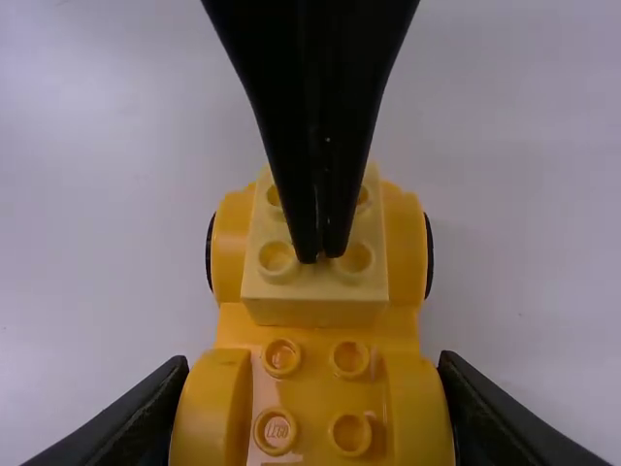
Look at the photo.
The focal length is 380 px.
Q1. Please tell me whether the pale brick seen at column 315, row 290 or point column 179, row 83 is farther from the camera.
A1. Point column 179, row 83.

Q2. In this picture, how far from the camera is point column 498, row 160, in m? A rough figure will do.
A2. 0.14 m.

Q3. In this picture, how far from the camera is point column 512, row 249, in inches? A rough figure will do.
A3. 5 in.

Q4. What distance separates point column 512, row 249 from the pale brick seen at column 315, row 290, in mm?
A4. 77 mm.

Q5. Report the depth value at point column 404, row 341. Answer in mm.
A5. 93 mm.

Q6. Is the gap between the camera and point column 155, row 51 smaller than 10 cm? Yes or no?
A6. No.

